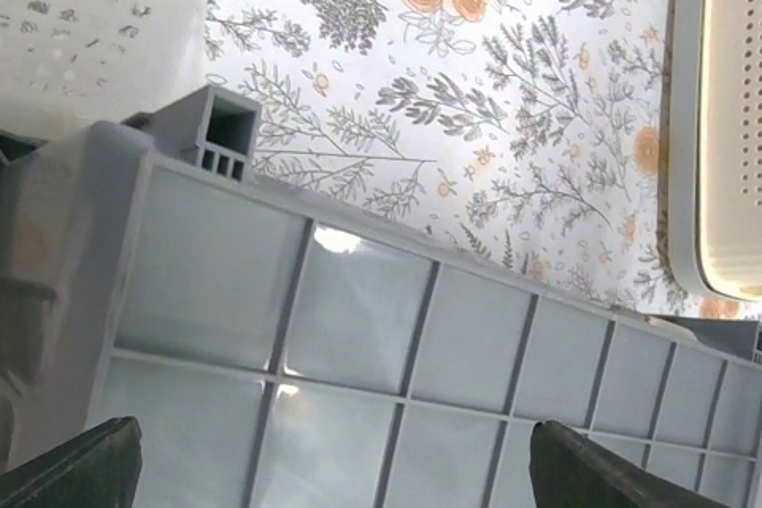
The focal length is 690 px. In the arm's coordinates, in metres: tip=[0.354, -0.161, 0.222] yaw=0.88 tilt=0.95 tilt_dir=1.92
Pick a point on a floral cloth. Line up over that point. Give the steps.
Floral cloth: at (453, 75)
Spot straight below the gripper: (232, 396)
Error right in the picture ≈ 0.233 m
Error up in the picture ≈ 0.163 m
Picture right, in the arm's axes = (cos(yaw), sin(yaw)) = (cos(0.88), sin(0.88)) = (0.637, 0.771)
Picture up, in the arm's axes = (-sin(yaw), cos(yaw)) = (-0.771, 0.637)
Move = error right * picture right + error up * picture up = 0.233 * (0.637, 0.771) + 0.163 * (-0.771, 0.637) = (0.023, 0.283) m
Target = tip + move = (0.354, -0.161) + (0.023, 0.283) = (0.377, 0.122) m
Length of the move = sqrt(0.023^2 + 0.283^2) = 0.284 m
Lined up already (within 0.02 m)? 0.284 >= 0.02, so no
